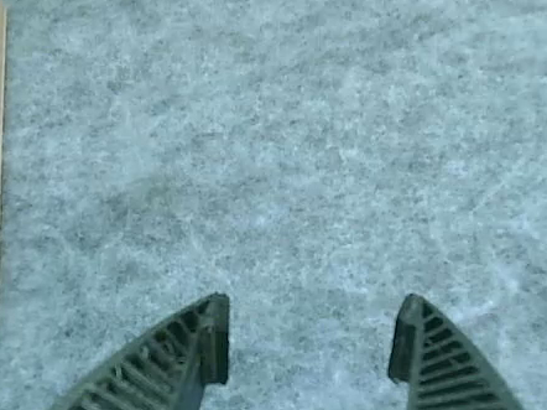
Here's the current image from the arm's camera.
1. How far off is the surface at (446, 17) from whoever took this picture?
Its depth is about 17.6 cm.
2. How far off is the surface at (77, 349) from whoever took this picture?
Its depth is about 15.9 cm.
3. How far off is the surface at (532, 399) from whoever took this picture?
Its depth is about 13.7 cm.
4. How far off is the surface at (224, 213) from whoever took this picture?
Its depth is about 16.5 cm.
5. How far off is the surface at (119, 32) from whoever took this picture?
Its depth is about 19.6 cm.
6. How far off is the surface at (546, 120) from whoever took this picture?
Its depth is about 15.9 cm.
